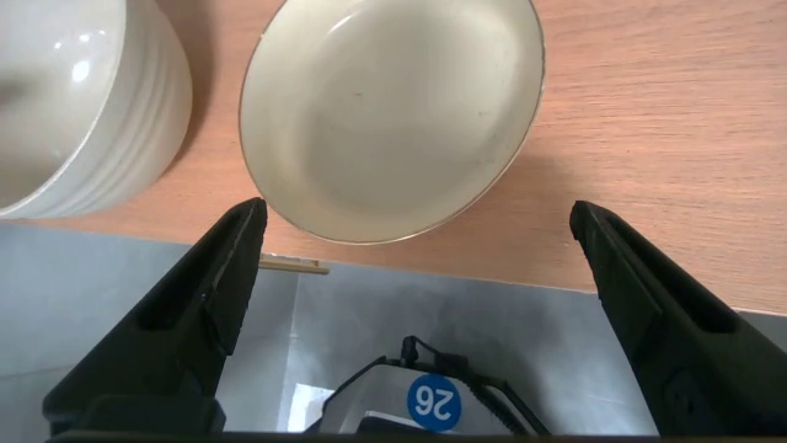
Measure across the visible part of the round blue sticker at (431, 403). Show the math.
Actual size ≈ 9.9 cm
Endpoints: (407, 403), (460, 403)
Size in pixels = 460 - 407 = 53 px
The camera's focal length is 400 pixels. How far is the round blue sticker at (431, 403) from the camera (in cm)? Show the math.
Depth = focal length × actual size / size in pixels = 400 × 9.9 / 53 = 74.7 cm
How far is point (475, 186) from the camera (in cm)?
18.0
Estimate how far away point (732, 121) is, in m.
0.16
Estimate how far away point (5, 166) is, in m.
0.24
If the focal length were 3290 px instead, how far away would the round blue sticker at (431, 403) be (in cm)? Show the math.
Depth = focal length × actual size / size in pixels = 3290 × 9.9 / 53 = 614.5 cm
